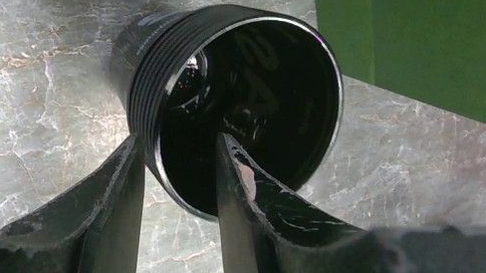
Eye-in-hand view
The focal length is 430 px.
Question: Is the black cup within 30 millimeters of the gripper's line of approach? Reply YES or NO.
Answer: NO

Question: What's the remaining forward stroke to the black cup? Tell me briefly.
Answer: Approximately 79 millimeters.

